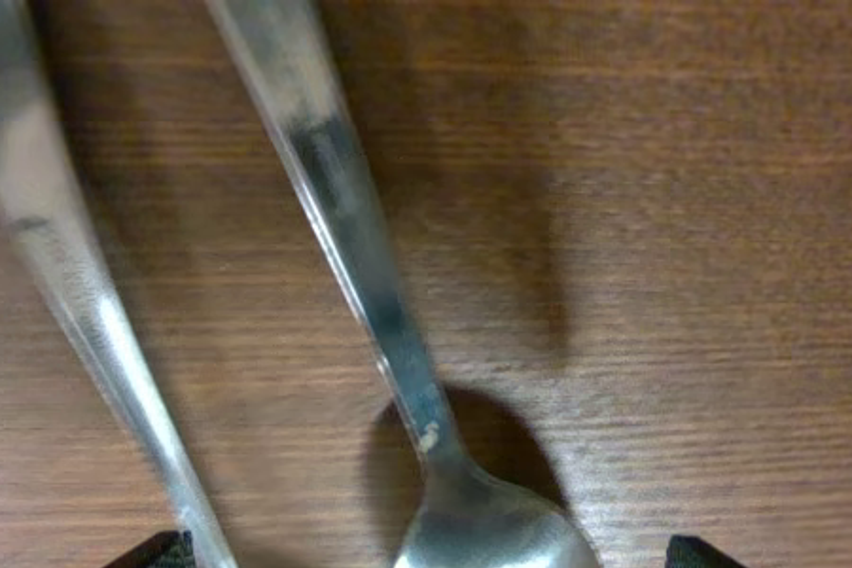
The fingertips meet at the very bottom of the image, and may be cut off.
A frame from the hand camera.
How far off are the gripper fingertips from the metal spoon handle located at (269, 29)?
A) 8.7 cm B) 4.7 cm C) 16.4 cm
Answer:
A)
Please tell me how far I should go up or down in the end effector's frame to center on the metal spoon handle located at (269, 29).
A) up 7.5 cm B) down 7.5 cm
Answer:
A)
